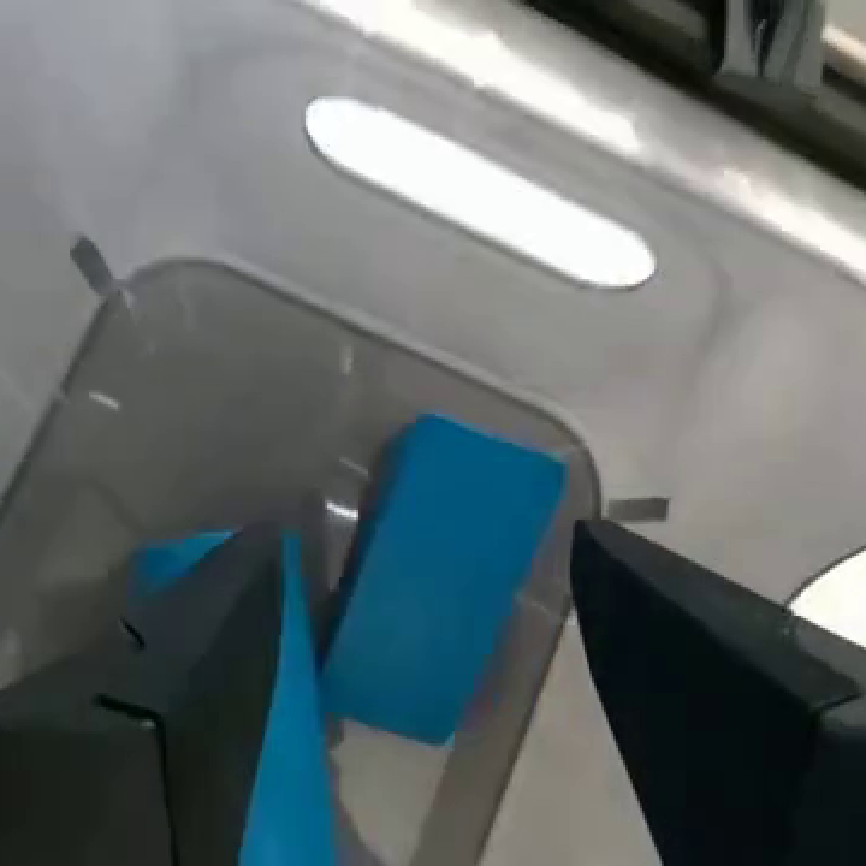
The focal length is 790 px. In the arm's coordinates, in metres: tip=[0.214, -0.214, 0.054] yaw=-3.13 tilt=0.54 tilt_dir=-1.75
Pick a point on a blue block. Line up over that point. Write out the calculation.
Blue block: pixel (446, 597)
Where the gripper would land: (402, 559)
Error right in the image ≈ 0.009 m
Error up in the image ≈ -0.007 m
Image right, in the arm's axes = (cos(yaw), sin(yaw)) = (cos(-3.13), sin(-3.13)) = (-1.000, -0.012)
Image up, in the arm's axes = (-sin(yaw), cos(yaw)) = (0.012, -1.000)
Move = error right · image right + error up · image up = 0.009 · (-1.000, -0.012) + (-0.007) · (0.012, -1.000) = (-0.009, 0.007) m
New position = tip + move = (0.214, -0.214) + (-0.009, 0.007) = (0.205, -0.207) m
Length of the move = √((-0.009)² + 0.007²) = 0.011 m
Lined up already (within 0.02 m)? 0.011 < 0.02, so yes
